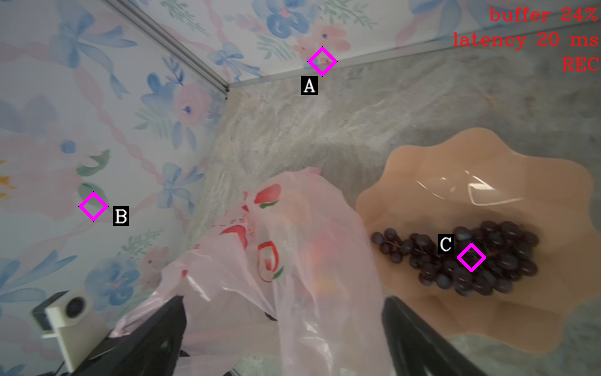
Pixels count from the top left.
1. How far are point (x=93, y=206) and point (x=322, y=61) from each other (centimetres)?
70.2 cm
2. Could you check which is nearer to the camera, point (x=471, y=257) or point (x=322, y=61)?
point (x=471, y=257)
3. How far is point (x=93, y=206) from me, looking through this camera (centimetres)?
55.3 cm
